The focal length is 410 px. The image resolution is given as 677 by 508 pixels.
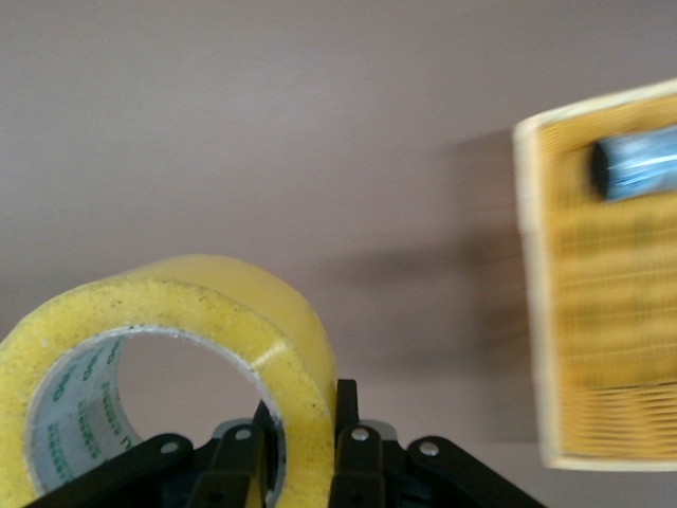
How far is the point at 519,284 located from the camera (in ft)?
1.143

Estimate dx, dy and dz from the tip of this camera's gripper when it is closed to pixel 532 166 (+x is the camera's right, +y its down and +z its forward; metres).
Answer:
(0.141, -0.120, 0.114)

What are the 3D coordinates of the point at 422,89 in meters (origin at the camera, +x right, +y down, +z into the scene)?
(0.066, -0.136, 0.333)

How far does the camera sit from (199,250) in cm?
38.1

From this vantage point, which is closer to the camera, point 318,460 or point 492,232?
point 318,460

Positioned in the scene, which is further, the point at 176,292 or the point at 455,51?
the point at 455,51

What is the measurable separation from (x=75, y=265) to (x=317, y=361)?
37.0 centimetres

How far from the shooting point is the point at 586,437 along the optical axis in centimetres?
33.9

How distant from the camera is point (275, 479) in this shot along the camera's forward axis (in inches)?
4.89

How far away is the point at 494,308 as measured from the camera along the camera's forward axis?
355 mm

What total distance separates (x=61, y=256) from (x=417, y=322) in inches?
13.77

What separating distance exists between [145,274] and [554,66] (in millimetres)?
337

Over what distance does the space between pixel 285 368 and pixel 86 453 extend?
0.086 meters

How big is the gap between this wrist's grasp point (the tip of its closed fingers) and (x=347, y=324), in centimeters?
21.4

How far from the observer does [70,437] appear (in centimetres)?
13.8

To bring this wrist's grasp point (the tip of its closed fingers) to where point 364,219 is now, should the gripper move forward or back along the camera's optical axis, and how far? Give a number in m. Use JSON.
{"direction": "forward", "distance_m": 0.194}

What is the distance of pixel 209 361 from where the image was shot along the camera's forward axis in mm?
402

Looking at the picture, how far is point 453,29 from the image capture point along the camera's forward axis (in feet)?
1.058

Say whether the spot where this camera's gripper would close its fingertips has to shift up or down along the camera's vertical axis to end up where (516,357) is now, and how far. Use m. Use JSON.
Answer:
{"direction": "down", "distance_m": 0.030}

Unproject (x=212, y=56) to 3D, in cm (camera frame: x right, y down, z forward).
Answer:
(-11.0, -17.0, 34.8)

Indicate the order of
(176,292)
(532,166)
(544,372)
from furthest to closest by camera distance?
(544,372), (532,166), (176,292)

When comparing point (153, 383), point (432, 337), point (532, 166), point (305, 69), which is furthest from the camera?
point (153, 383)

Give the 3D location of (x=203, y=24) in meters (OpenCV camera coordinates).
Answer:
(-0.117, -0.196, 0.344)

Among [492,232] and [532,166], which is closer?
[532,166]

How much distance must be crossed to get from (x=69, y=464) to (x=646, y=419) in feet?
1.371

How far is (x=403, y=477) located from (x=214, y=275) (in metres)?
0.080

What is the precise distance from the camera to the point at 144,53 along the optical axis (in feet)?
1.161
